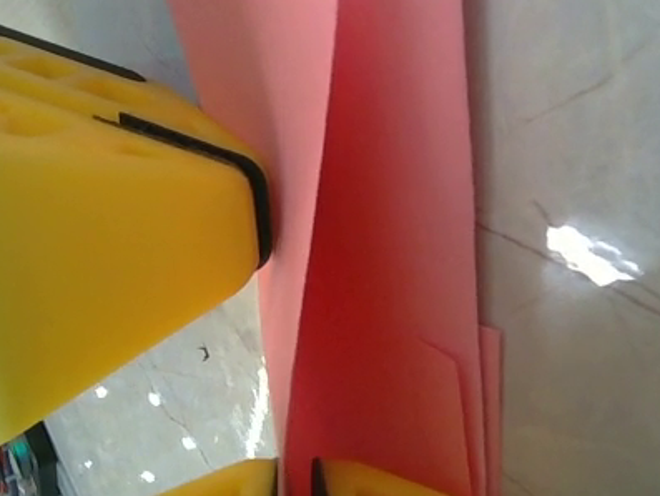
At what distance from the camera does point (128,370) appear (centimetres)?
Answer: 18.6
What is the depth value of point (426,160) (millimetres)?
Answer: 73
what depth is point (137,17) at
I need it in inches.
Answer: 5.0
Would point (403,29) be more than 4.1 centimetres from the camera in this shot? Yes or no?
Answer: yes
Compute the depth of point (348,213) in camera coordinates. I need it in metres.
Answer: 0.083
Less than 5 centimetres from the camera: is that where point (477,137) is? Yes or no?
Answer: no
